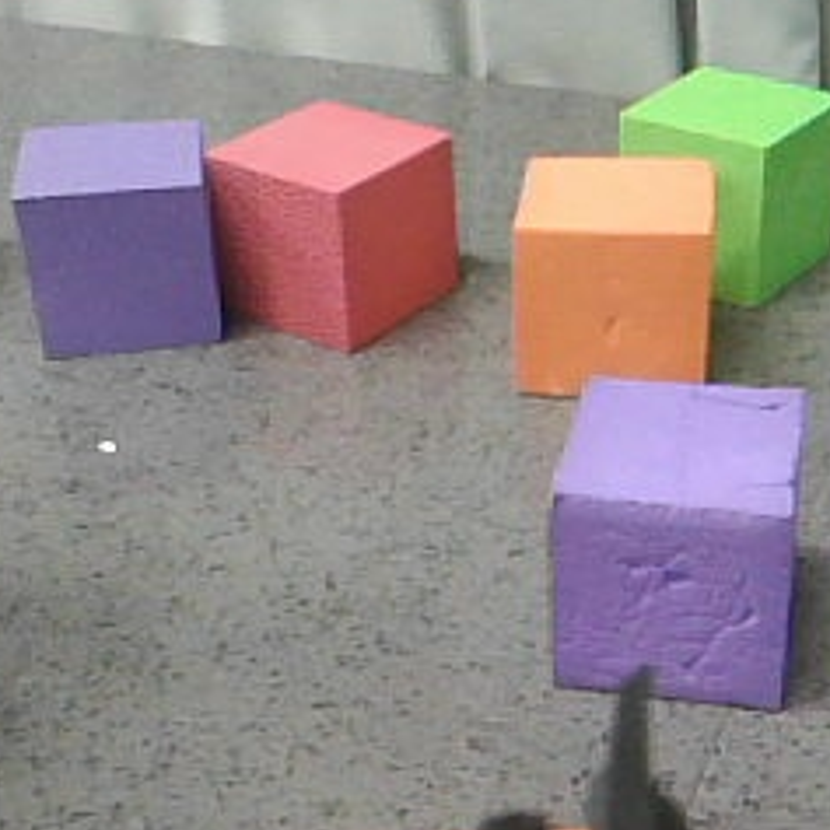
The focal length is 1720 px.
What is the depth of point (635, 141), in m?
0.611
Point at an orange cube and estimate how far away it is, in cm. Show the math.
Pixel: (614, 229)
Edges: (516, 276), (712, 276)
Apparent size = 712 - 516 = 196 px
Real size ≈ 6.1 cm
Depth = focal length * real size / apparent size = 1720 * 6.1 / 196 = 53.5 cm
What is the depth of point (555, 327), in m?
0.550
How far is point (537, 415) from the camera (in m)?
0.556
